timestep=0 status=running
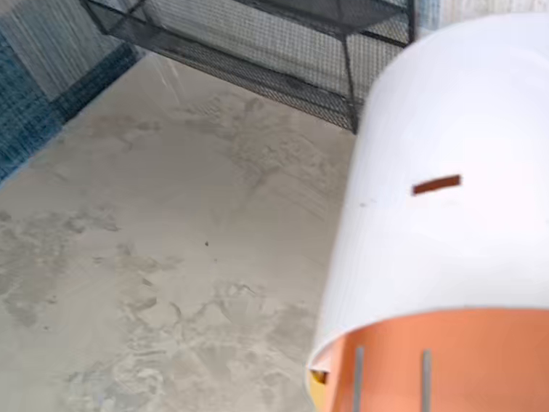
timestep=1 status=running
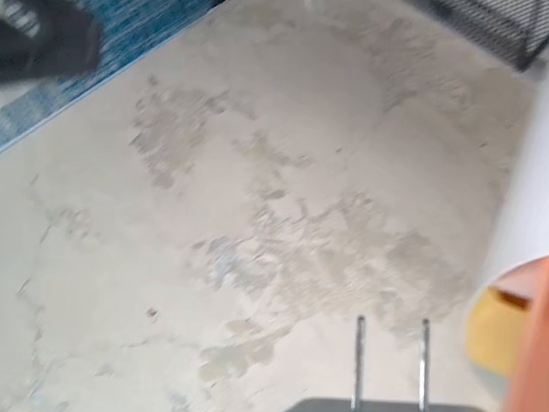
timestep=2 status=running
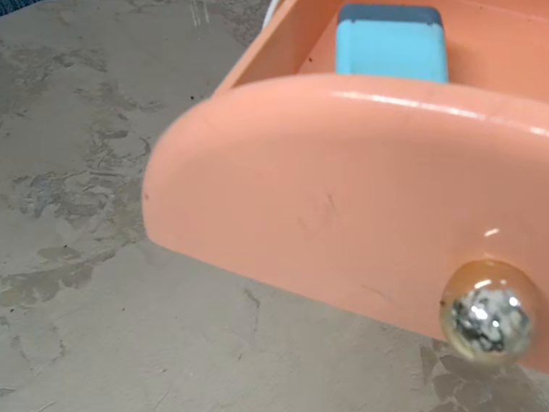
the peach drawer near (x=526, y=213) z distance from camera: 8.9 centimeters
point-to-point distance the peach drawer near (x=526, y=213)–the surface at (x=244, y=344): 27.0 centimeters
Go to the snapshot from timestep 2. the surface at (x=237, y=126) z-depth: 11.5 centimeters
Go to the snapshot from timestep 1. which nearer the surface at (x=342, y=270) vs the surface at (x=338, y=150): the surface at (x=342, y=270)
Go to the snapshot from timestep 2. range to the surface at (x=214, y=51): 55.9 centimeters
